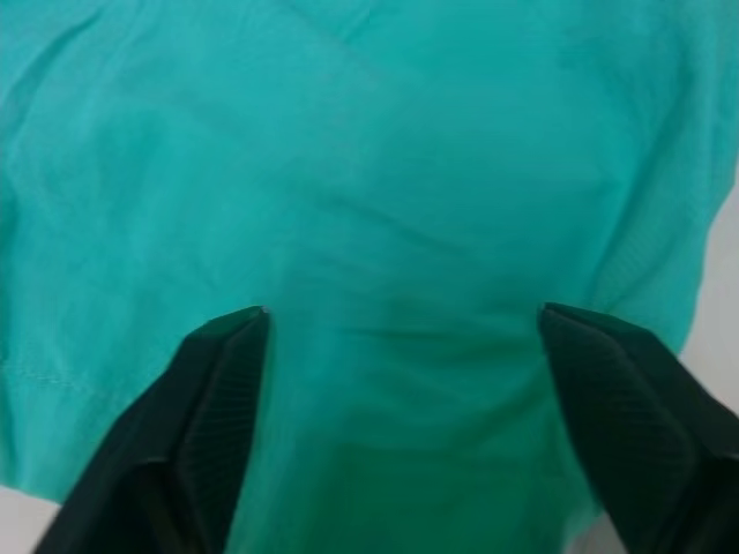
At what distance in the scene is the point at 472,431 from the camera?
104mm

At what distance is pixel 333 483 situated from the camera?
106mm

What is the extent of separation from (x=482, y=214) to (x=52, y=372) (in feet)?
0.395

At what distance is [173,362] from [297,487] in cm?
5.1

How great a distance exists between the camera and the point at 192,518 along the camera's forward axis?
0.208ft

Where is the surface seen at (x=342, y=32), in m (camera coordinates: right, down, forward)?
(-0.008, -0.067, 0.124)

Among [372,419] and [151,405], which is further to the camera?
[372,419]

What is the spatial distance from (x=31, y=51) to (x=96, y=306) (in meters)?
0.089

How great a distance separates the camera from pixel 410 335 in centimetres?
10.8

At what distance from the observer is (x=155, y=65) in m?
0.138

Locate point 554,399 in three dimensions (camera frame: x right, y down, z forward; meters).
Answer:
(0.042, 0.028, 0.103)

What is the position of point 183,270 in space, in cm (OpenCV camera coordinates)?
(-5.1, -0.2, 12.3)

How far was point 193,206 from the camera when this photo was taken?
0.127 m

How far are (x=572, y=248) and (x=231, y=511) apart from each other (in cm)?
9.1

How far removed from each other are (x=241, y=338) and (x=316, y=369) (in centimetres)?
3.1

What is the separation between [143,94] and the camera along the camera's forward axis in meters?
0.136

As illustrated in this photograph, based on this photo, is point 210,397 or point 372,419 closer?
point 210,397

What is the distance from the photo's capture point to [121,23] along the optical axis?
0.142 m

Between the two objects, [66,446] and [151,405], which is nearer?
[151,405]

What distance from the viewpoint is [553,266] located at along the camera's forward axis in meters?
0.107
